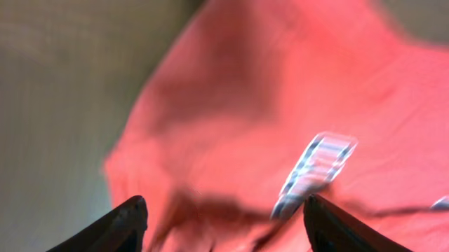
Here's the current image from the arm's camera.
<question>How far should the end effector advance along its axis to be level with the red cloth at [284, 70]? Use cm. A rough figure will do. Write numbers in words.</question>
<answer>fifteen centimetres</answer>
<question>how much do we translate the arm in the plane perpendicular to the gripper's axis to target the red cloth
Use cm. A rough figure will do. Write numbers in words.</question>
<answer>six centimetres to the right, then two centimetres up</answer>
